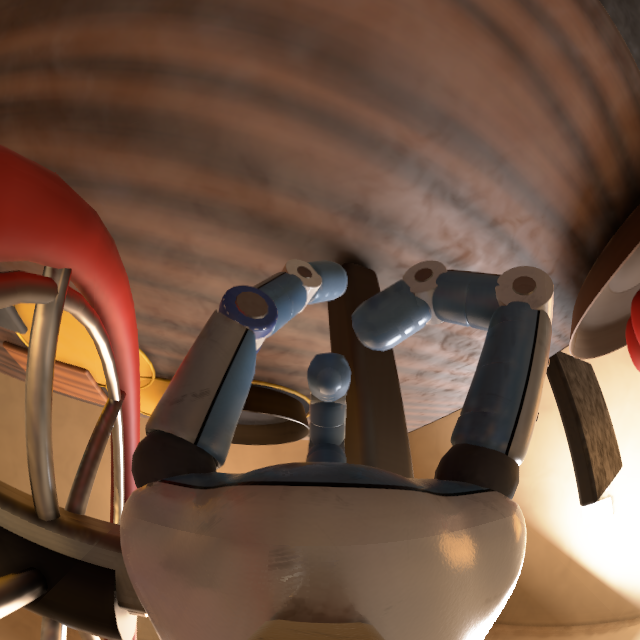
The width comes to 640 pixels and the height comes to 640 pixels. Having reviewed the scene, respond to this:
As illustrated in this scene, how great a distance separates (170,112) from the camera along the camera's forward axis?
0.404 feet

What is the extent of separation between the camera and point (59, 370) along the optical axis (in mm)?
369

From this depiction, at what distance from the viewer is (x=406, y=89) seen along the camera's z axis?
122 mm

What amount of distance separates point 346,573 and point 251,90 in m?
0.186

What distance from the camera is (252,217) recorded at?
0.194 meters

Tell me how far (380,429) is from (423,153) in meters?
0.172

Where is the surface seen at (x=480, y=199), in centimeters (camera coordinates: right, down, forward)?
(12.2, -9.1, 18.2)

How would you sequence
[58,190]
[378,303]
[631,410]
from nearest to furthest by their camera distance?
[58,190] < [378,303] < [631,410]

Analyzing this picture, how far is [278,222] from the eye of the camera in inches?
7.85

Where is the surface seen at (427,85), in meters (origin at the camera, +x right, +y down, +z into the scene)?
(0.061, -0.134, 0.118)

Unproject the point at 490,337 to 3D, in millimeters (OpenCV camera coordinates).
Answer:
(43, 4, 63)

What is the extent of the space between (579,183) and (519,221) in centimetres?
7.3

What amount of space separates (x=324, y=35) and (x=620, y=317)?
0.558 metres

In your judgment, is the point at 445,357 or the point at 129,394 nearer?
the point at 129,394

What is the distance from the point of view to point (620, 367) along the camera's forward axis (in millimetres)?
1415

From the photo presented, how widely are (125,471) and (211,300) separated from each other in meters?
0.181

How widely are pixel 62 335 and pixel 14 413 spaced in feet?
11.863

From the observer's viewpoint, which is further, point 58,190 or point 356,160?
point 356,160

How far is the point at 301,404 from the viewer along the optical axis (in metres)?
0.484

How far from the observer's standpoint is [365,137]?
149 millimetres

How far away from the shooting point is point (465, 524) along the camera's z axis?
0.030 m

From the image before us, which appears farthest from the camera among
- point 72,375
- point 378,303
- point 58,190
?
point 72,375

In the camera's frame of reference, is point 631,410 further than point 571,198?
Yes
